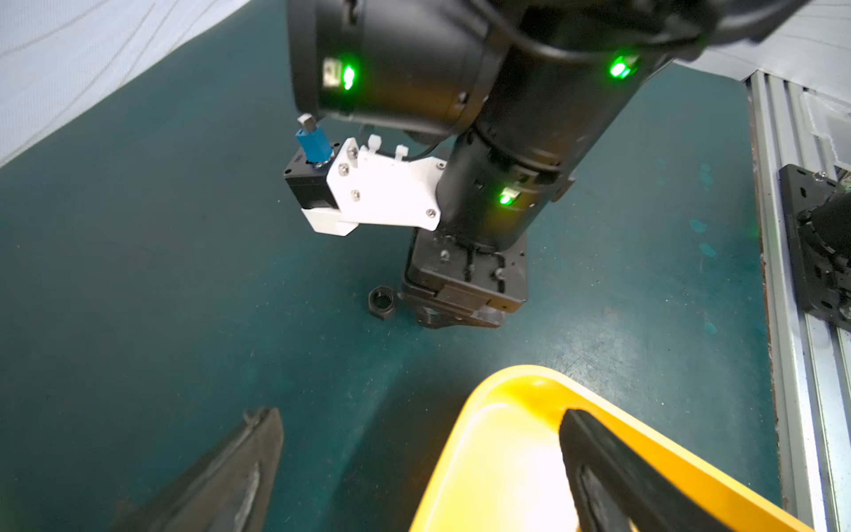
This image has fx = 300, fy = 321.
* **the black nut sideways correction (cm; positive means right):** -3.3
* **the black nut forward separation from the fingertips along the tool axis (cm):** 15.1
